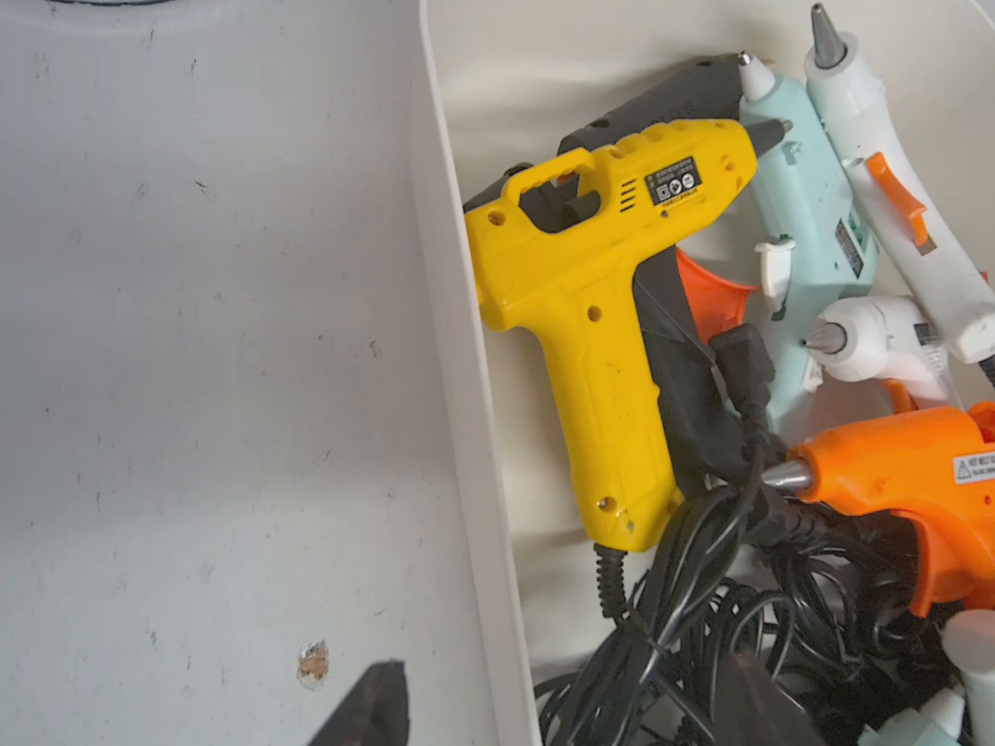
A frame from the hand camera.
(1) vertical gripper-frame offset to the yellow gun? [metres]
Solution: 0.036 m up
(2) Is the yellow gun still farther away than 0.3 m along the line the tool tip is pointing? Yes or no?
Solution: No
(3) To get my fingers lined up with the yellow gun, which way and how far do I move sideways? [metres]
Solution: 0.055 m right
